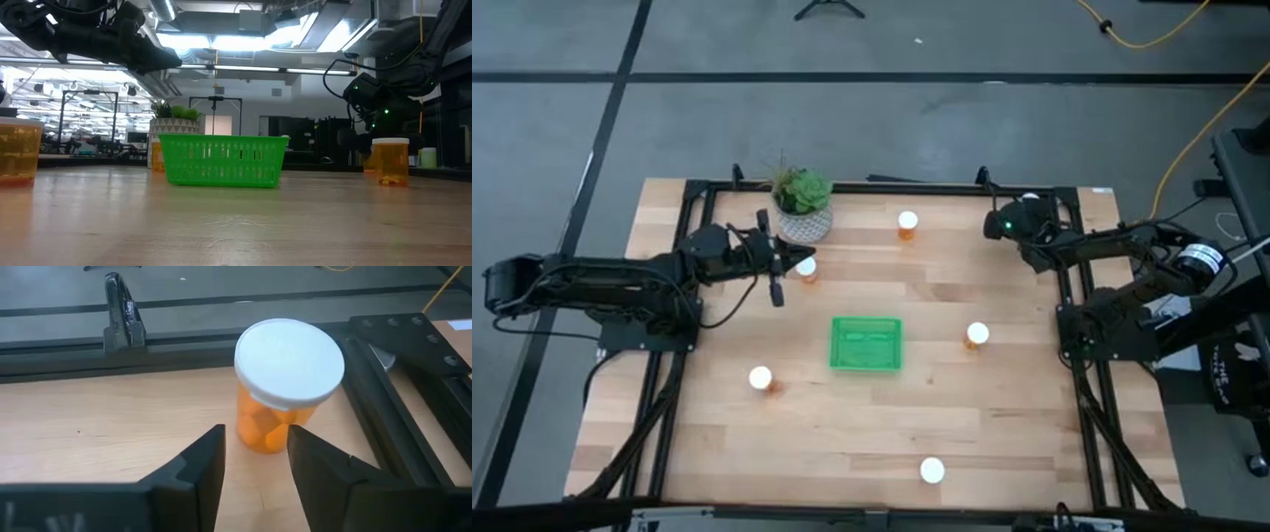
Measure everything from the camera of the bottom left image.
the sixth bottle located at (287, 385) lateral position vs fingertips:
right: 0.4 inches
